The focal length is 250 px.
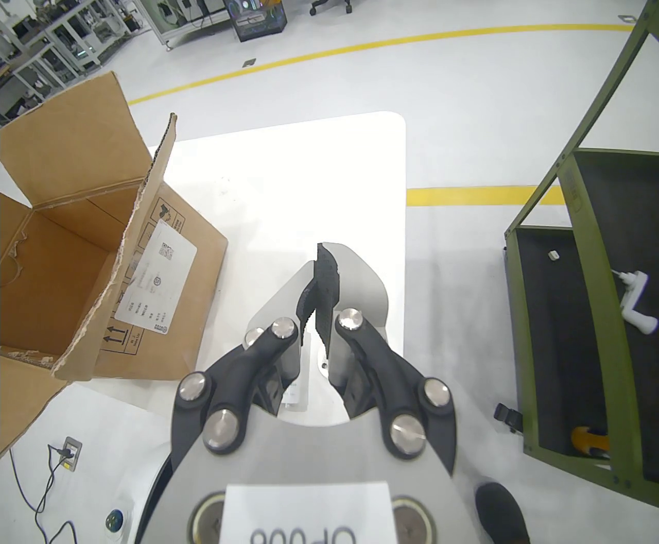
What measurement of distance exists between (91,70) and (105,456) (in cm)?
521.4

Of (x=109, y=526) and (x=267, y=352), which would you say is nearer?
(x=267, y=352)

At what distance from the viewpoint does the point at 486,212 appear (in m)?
1.016

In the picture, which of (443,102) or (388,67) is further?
(388,67)

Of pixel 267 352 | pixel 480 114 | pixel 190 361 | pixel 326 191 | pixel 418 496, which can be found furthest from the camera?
pixel 480 114

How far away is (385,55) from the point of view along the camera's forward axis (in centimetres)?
168.0

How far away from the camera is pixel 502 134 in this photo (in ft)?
3.811

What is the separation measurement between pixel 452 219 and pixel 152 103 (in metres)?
2.829

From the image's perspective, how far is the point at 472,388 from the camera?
0.765m

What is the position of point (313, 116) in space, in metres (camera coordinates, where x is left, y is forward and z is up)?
(0.030, 1.570, 0.962)

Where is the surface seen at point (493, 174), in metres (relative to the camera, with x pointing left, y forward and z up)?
(-0.806, 1.081, 0.419)

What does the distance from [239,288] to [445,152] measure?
125.8 cm

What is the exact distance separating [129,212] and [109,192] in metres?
0.046

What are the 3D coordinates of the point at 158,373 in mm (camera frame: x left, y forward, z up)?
(198, 304, -134)

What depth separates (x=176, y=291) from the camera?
33.7 centimetres

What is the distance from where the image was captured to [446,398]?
0.067 m

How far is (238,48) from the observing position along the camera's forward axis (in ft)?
7.694

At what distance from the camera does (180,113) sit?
2035 millimetres

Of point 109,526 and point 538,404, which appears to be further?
point 538,404

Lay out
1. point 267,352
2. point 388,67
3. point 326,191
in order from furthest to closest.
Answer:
1. point 388,67
2. point 326,191
3. point 267,352

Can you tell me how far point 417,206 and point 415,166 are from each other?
250mm

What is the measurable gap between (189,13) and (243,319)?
384.8 cm

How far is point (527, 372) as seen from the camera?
25.16 inches
